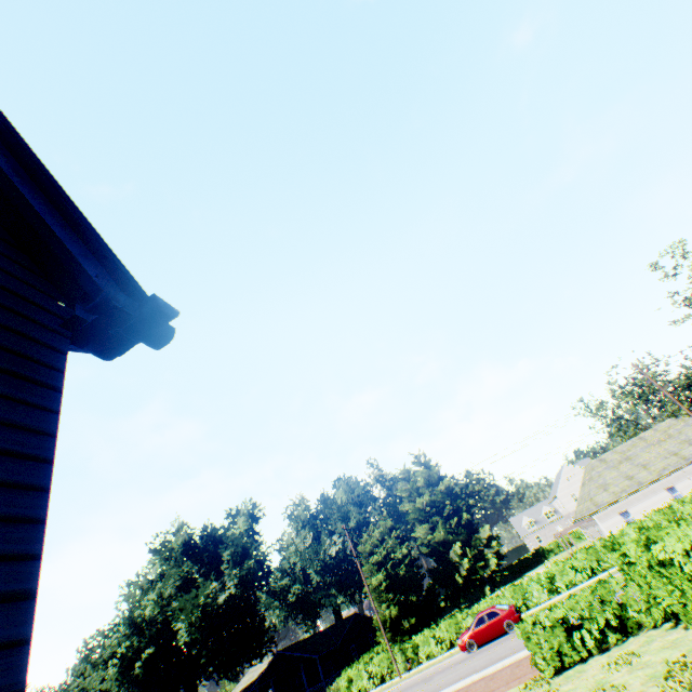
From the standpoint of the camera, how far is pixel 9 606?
4.84 ft

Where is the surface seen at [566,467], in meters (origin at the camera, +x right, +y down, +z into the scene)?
(46.50, 25.71, 73.12)

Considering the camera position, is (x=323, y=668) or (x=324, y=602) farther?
(x=324, y=602)

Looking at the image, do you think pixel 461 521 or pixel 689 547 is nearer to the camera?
pixel 689 547

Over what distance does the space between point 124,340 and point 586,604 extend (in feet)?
63.0

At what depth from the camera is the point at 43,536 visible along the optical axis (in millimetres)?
1723

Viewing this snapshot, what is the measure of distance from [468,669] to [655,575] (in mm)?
14718

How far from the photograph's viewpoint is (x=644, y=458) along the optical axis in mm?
37688

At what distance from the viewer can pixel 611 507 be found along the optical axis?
35.2 meters

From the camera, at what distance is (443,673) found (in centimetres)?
2250

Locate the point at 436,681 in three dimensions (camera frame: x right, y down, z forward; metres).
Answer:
(5.60, 20.82, 21.45)

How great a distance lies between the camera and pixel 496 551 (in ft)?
188

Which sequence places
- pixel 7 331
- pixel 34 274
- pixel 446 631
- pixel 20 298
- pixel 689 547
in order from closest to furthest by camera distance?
pixel 7 331
pixel 20 298
pixel 34 274
pixel 689 547
pixel 446 631

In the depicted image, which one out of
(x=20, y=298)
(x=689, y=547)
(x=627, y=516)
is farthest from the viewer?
(x=627, y=516)

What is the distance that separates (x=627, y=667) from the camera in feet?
37.4

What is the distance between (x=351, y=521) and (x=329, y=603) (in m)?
12.4

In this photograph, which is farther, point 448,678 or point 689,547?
point 448,678

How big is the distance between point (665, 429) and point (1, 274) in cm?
5492

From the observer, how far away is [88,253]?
8.55 ft

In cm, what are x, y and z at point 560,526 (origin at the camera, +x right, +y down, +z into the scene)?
(4765, 3997, 7681)

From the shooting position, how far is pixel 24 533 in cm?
166

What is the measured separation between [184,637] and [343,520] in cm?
3207

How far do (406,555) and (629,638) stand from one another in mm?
46995
